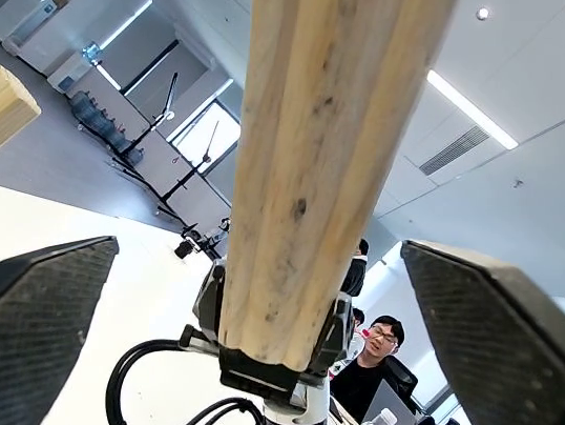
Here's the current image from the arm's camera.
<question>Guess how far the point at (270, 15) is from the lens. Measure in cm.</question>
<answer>Roughly 6.5cm.</answer>
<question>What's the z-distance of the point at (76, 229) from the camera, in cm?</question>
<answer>Roughly 64.5cm.</answer>
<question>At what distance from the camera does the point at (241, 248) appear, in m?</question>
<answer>Roughly 0.094m.</answer>
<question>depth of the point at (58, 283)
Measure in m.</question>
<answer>Roughly 0.064m.</answer>
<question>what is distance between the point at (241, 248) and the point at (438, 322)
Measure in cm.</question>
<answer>Roughly 5.4cm.</answer>
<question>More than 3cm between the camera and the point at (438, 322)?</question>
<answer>Yes.</answer>
